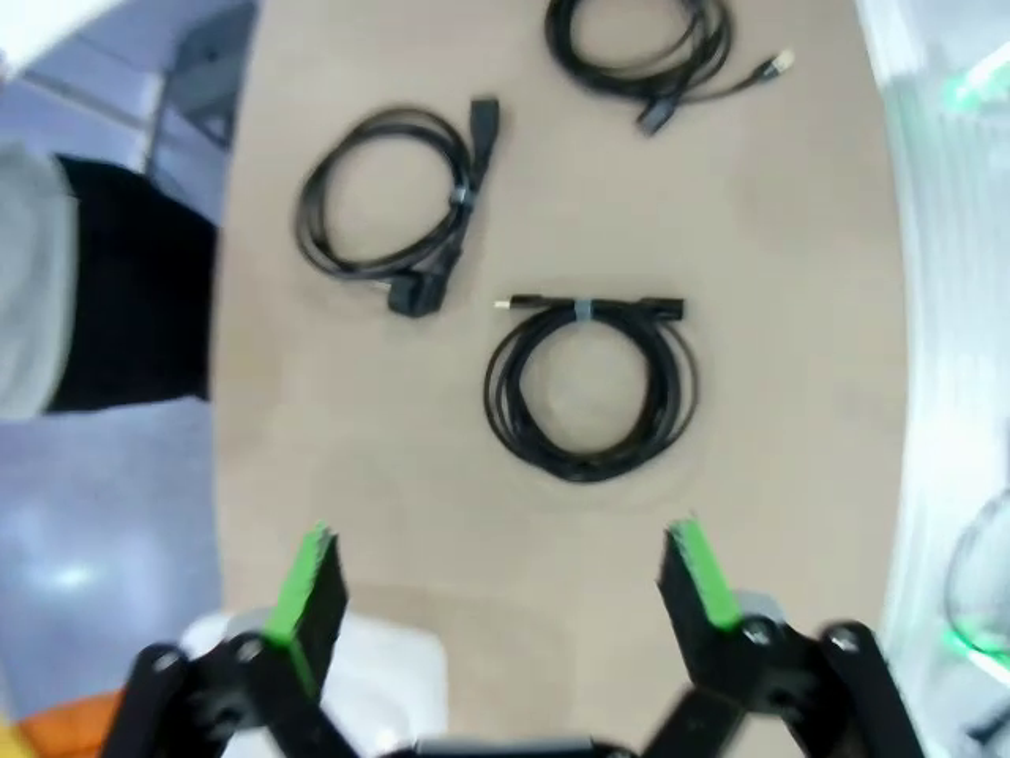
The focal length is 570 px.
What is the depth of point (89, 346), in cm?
54.2
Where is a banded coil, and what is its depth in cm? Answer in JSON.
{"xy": [587, 389], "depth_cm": 42.3}
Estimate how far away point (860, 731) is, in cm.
6.7
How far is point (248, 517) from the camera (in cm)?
48.6
